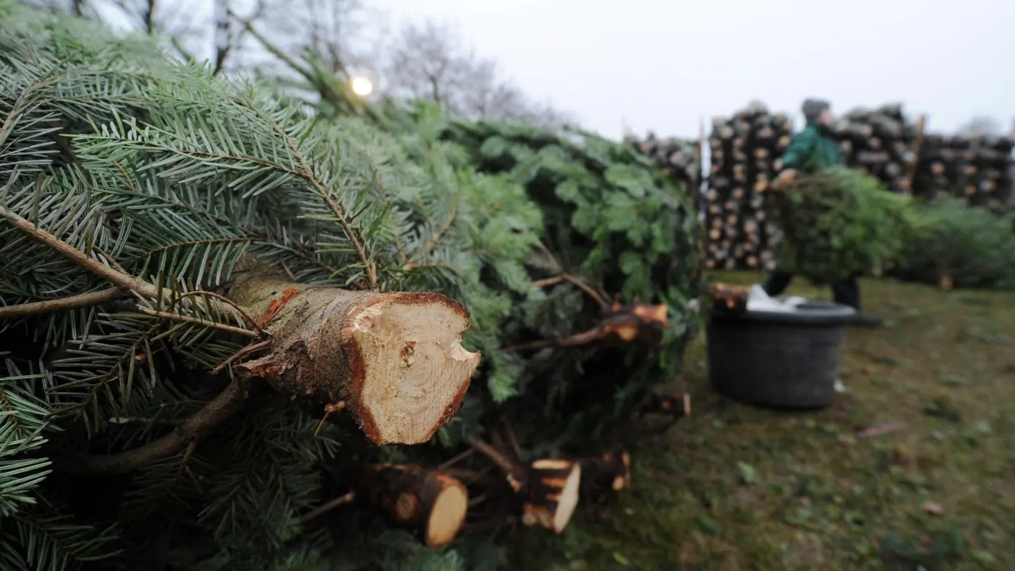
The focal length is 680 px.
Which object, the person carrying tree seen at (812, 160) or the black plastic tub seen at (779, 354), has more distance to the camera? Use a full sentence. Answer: Comparing the person carrying tree seen at (812, 160) with the black plastic tub seen at (779, 354), the object at greater depth is the person carrying tree.
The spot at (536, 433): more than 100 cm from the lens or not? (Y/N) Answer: Y.
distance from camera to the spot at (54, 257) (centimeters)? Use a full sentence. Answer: In this image, the depth of the spot at (54, 257) is roughly 123.7 cm.
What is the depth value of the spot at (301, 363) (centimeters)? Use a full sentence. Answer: The spot at (301, 363) is at a depth of 118.6 cm.
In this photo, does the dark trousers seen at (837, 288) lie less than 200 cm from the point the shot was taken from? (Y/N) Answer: N.
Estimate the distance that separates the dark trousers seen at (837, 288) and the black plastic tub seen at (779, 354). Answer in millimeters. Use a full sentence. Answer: Measured in 3D, the distance from the dark trousers seen at (837, 288) to the black plastic tub seen at (779, 354) is 1920 mm.
